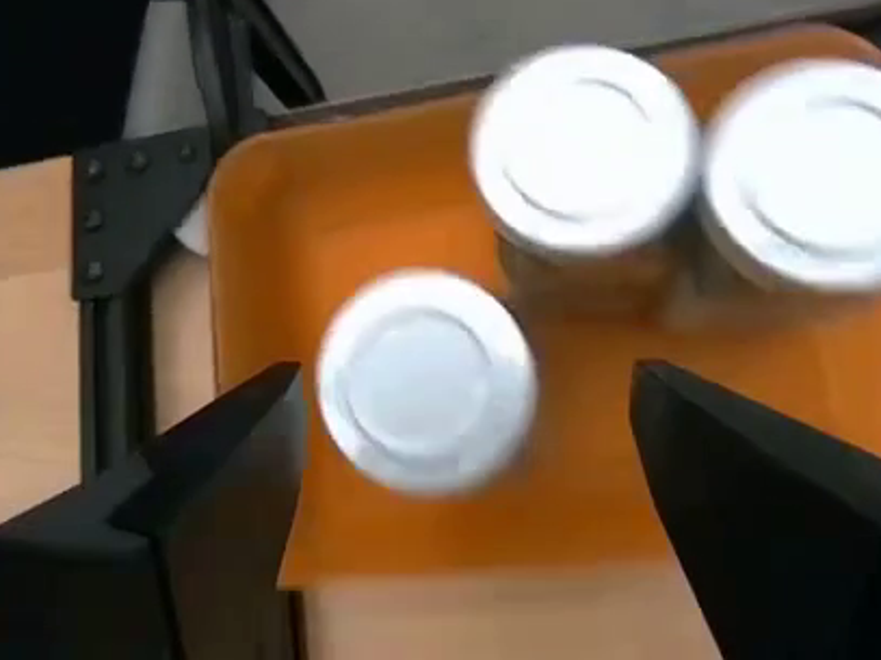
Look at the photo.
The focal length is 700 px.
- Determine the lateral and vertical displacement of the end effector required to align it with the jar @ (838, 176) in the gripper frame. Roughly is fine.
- 7 cm to the right / 3 cm up
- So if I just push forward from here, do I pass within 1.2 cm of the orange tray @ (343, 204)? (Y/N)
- N
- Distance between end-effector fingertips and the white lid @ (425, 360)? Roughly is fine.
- 4 cm
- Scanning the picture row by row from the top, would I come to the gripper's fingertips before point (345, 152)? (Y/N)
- N
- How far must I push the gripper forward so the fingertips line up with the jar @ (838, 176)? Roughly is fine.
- 3 cm
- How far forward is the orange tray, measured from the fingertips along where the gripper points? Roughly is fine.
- 15 cm
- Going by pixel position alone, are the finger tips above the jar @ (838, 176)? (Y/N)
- N
